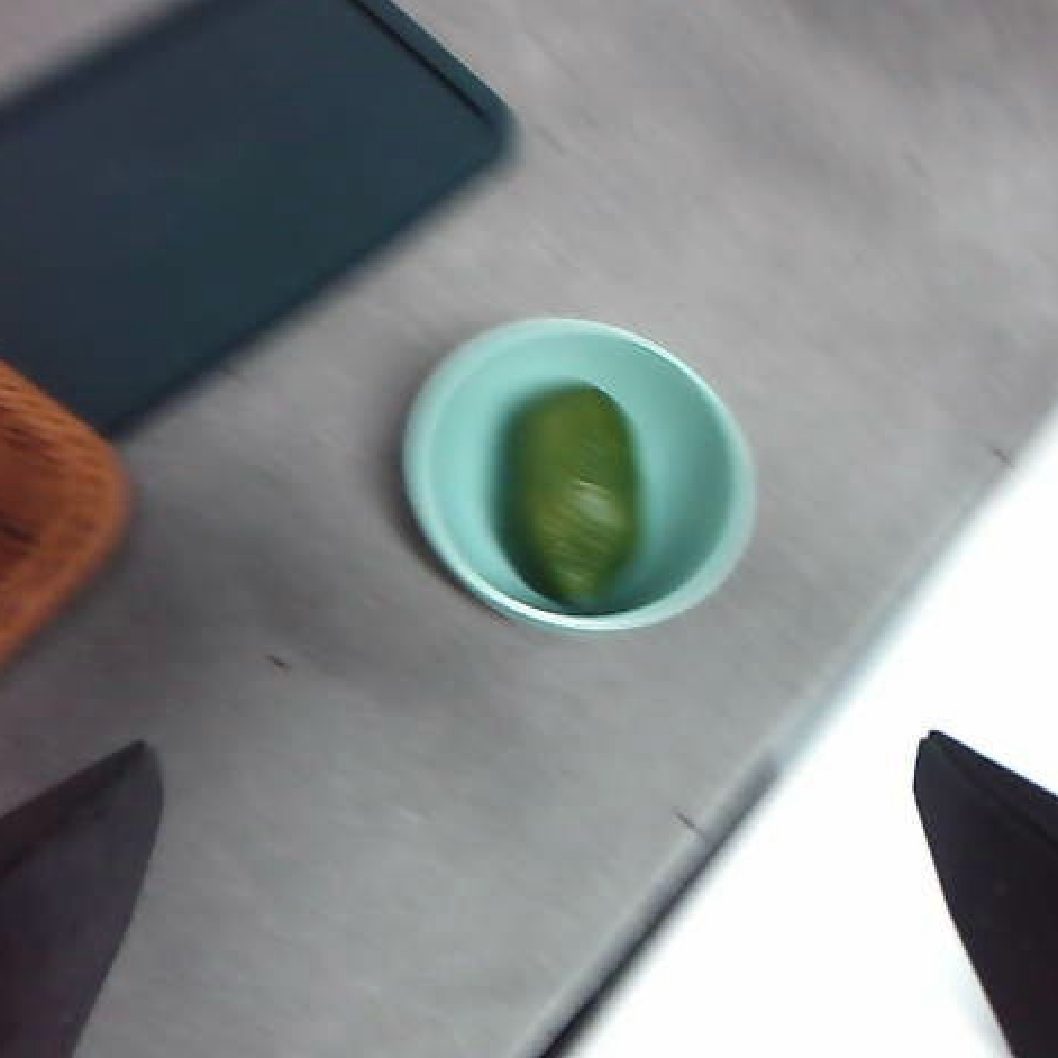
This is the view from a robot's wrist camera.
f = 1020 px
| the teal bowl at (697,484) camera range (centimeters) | 38.8 |
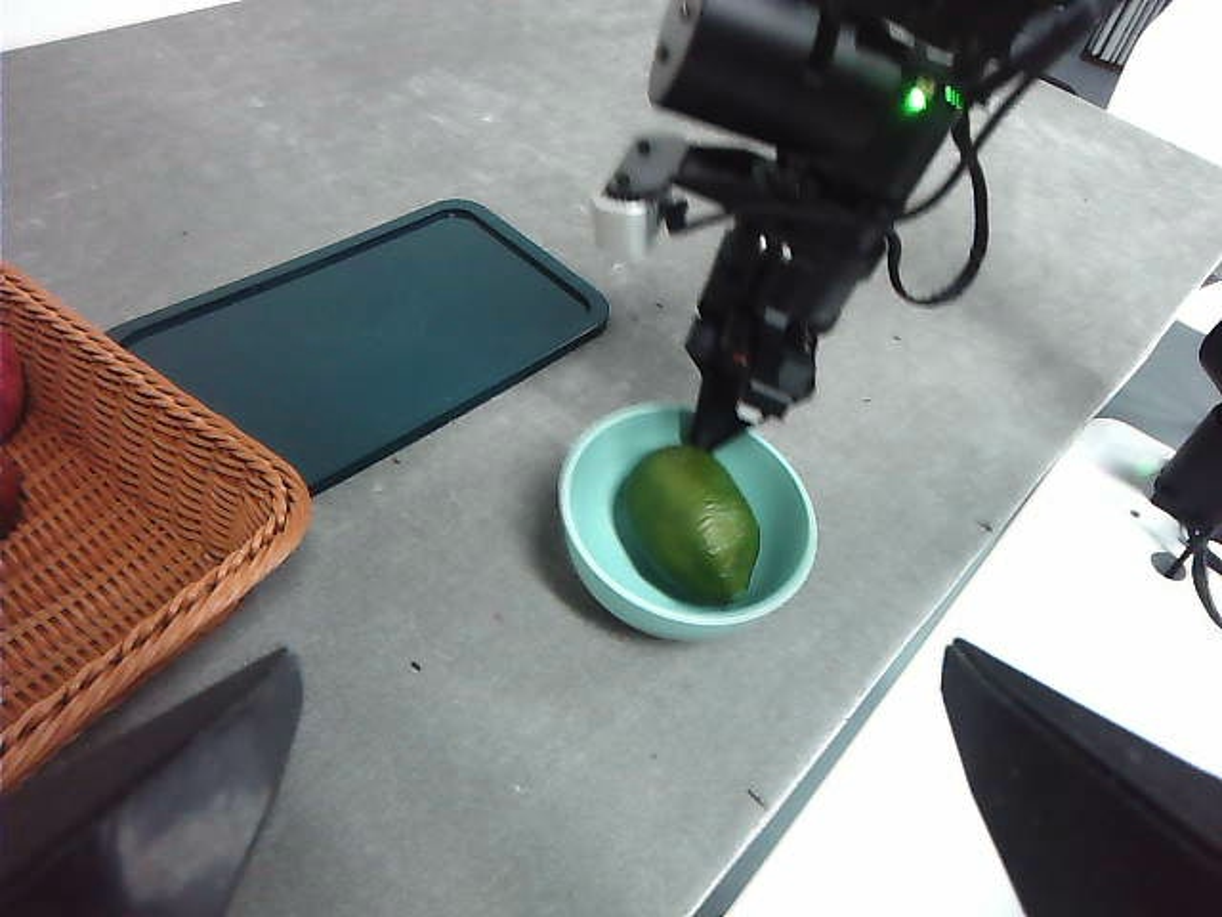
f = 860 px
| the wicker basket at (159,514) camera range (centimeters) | 41.8 |
